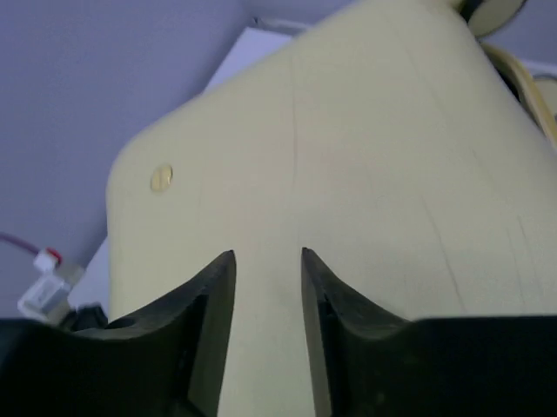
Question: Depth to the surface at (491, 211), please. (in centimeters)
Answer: Approximately 17.8 cm.

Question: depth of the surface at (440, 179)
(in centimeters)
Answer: Approximately 19.6 cm.

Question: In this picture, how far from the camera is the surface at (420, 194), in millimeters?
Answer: Approximately 198 mm.

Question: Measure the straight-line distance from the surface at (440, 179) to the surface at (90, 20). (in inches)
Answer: Approximately 23.5 in.

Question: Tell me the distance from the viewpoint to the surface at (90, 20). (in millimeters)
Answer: Approximately 535 mm.

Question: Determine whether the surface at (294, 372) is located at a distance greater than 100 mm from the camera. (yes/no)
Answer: Yes.

